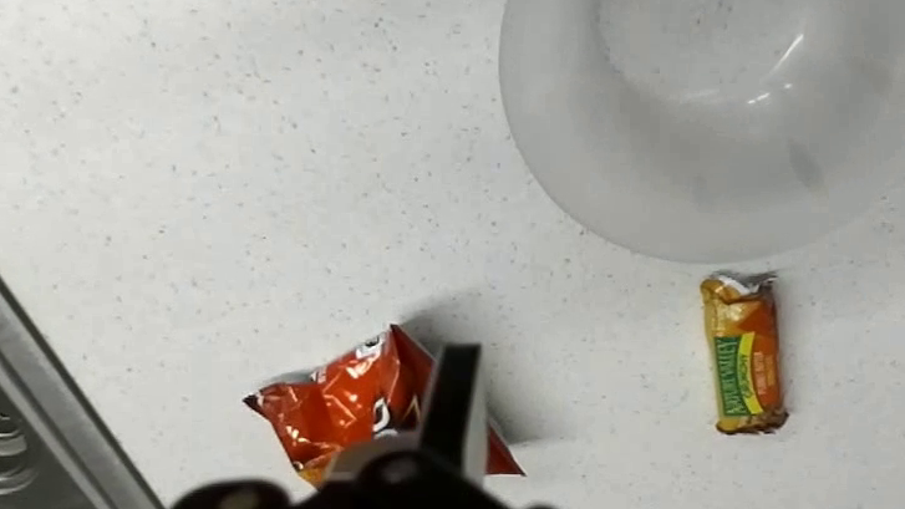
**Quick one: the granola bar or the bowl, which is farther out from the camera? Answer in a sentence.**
Between the bowl and the granola bar, the one lying at greater depth is the granola bar.

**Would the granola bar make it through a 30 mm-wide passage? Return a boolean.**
False

